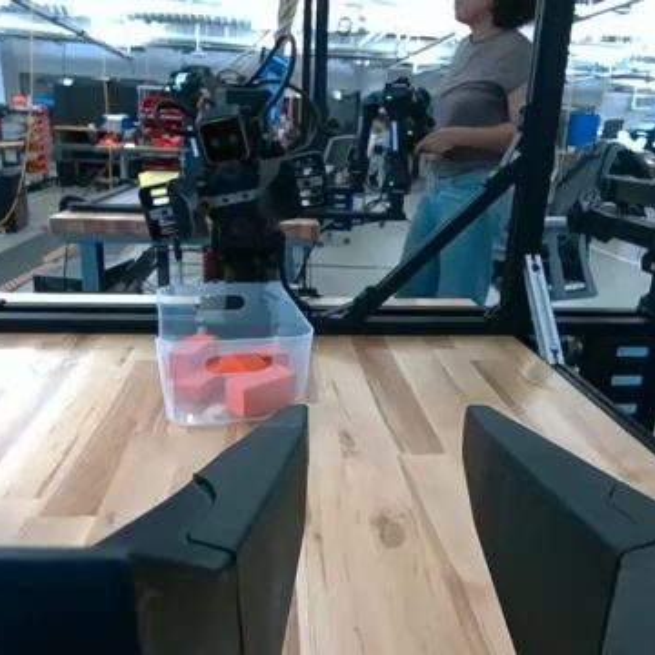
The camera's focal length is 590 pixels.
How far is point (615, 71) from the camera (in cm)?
427.7
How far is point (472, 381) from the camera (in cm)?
64.6
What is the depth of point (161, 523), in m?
0.063
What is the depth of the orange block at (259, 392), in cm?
53.3
